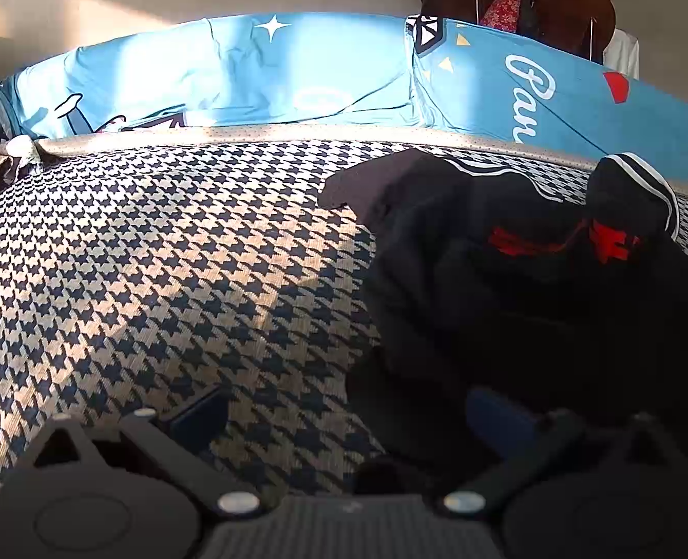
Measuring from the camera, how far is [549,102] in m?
0.465

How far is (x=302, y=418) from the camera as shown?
0.186 metres

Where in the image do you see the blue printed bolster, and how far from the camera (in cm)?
(250, 75), 45.8 cm

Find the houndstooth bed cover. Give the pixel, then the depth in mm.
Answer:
(148, 274), 271 mm

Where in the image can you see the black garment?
(537, 295)

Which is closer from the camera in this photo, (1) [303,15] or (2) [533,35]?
(1) [303,15]

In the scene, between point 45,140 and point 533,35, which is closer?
point 45,140

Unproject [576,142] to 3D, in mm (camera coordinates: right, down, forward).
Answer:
(357, -217, 486)

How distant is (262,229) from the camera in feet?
1.050

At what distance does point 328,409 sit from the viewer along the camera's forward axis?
191mm

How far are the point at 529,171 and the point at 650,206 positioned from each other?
18.4 cm

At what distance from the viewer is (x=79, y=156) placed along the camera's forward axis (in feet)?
1.506

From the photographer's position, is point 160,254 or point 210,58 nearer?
point 160,254

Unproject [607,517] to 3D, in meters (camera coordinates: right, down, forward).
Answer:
(0.047, 0.042, 0.046)

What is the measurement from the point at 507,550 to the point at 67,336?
280 millimetres

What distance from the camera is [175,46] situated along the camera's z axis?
1.432ft

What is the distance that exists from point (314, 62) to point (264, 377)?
0.427 m

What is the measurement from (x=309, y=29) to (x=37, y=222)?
0.417 metres

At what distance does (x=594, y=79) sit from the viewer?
0.447 meters

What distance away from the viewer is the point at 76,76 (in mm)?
435
